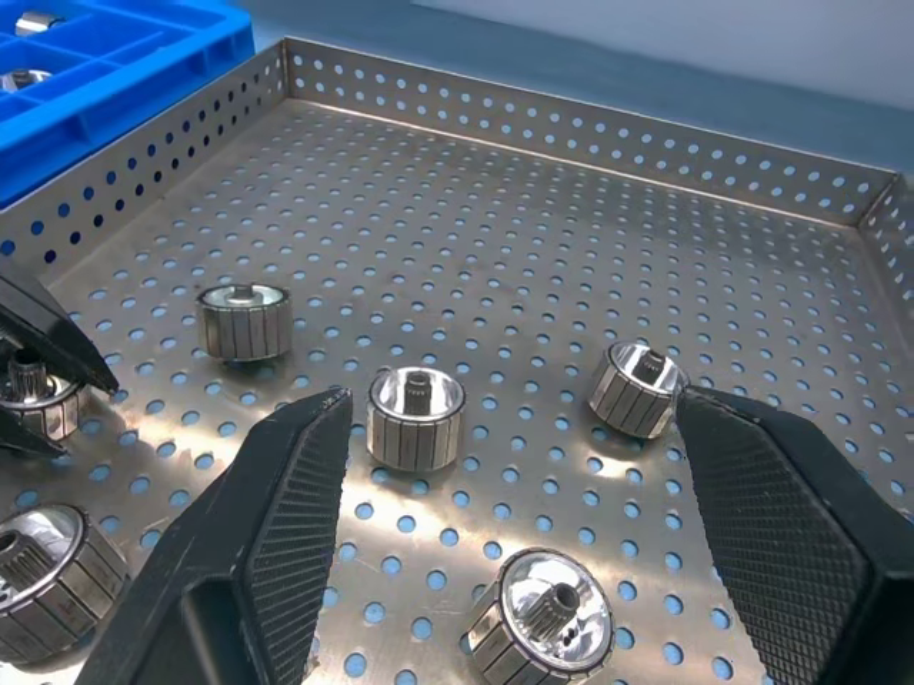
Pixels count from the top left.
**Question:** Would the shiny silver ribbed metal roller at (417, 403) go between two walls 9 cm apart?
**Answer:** Yes

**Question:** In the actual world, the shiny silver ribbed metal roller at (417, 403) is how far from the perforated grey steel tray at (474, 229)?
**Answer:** 17.1 cm

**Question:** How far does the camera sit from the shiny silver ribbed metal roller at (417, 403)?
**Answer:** 20.9 cm

